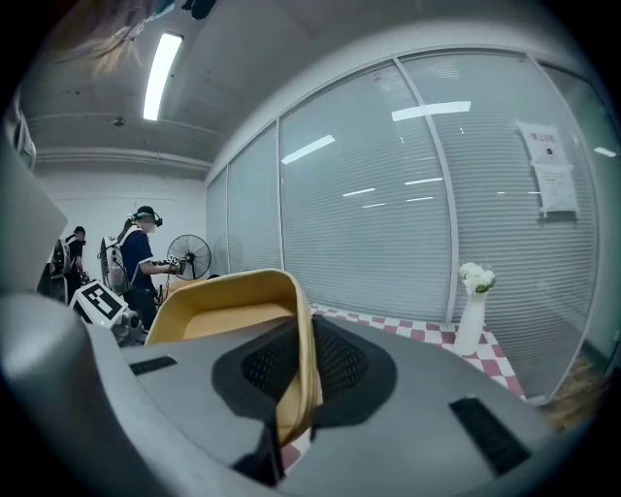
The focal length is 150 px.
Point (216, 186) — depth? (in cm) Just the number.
203.9
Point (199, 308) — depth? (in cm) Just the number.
14.2
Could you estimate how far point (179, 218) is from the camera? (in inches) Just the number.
83.8
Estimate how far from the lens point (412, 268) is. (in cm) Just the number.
62.6
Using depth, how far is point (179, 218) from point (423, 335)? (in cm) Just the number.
343.3
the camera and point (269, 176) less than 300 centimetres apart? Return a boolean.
true
